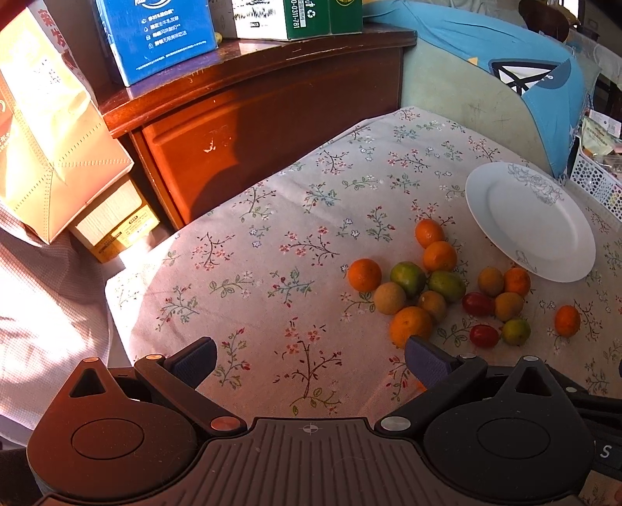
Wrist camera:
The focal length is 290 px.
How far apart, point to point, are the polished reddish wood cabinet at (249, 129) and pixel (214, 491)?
About 0.35 m.

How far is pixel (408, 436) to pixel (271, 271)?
About 0.23 m.

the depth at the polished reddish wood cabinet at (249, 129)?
About 0.32 m.

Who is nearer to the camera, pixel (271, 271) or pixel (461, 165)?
Pixel (271, 271).

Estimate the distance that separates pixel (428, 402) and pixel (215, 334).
About 0.21 m.

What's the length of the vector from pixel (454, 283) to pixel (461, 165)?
About 0.23 m.

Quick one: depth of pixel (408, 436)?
About 0.06 m.

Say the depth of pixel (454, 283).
About 0.23 m.

